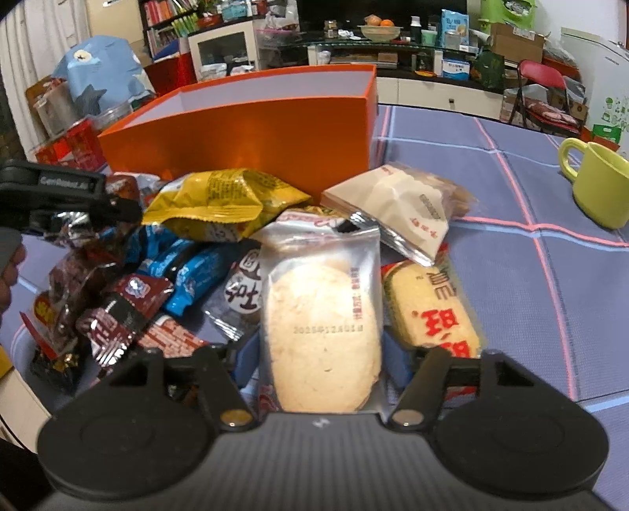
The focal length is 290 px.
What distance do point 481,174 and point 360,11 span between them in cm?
161.2

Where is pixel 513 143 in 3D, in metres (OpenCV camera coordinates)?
(0.287, -0.178, 0.352)

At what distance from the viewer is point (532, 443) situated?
0.039 meters

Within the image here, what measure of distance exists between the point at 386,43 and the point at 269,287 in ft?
5.227

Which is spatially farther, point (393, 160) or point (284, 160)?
point (393, 160)

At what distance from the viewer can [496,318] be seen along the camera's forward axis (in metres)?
0.164

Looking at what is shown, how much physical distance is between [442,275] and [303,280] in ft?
0.280

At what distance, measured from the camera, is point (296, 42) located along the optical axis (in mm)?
1327

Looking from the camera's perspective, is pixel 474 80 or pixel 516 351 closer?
pixel 516 351

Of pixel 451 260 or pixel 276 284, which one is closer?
pixel 276 284

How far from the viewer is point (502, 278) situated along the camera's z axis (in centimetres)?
18.5

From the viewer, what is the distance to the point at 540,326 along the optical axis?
154mm

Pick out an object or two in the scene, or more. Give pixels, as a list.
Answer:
- clear-wrapped rice cracker [322, 330]

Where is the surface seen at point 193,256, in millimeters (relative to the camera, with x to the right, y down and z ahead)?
(-89, -3, 185)

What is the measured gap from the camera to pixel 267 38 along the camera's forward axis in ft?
4.315

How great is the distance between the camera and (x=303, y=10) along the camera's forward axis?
1.281 metres

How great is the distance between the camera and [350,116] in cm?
18.2

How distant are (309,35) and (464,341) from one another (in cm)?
180.9
